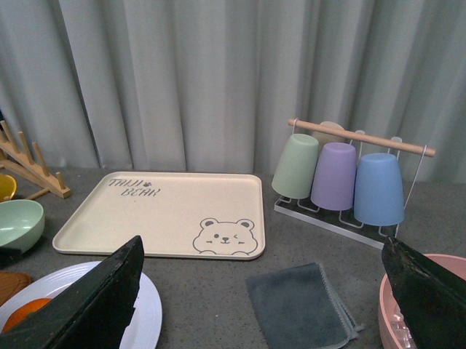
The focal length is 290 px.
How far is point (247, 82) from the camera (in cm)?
63.6
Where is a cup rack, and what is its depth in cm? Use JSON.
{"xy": [301, 209], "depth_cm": 59.5}
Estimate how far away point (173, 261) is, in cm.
48.3
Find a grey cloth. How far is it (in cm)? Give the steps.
Pixel: (301, 314)
Edge pixels: (258, 321), (341, 301)
Span in the image = sqrt((341 - 258)^2 + (321 - 301)^2) = 85 px
Actual span: about 12.1 cm
Distance = focal length * actual span / span in the image = 290 * 12.1 / 85 = 41.3 cm
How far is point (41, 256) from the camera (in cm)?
49.5
